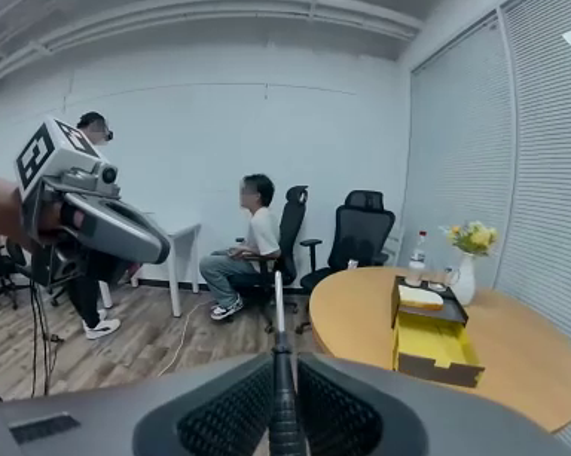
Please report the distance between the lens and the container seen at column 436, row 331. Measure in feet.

Depth: 1.7 feet.

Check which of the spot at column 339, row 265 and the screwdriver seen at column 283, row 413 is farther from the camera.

I'd go with the spot at column 339, row 265.

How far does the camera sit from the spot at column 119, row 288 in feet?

6.9 feet or so.

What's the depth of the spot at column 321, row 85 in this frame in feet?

The depth is 6.7 feet.

